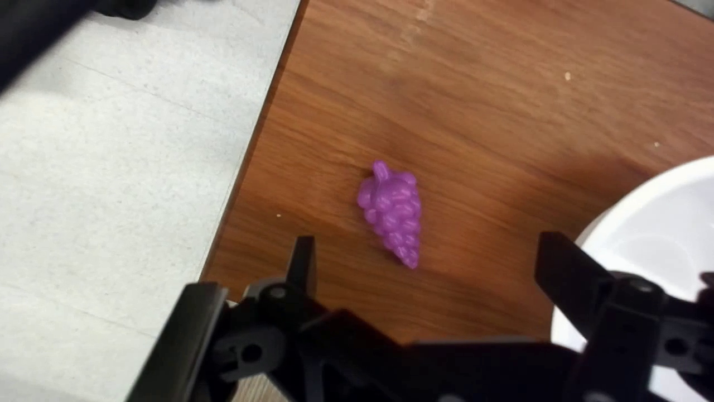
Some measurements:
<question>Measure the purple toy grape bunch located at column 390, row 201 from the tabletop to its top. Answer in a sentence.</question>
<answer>In this pose, the height of the purple toy grape bunch located at column 390, row 201 is 1.5 inches.</answer>
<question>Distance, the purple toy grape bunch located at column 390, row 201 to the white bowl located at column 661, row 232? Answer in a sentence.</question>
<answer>A string stretched from the purple toy grape bunch located at column 390, row 201 to the white bowl located at column 661, row 232 would measure 8.4 inches.</answer>
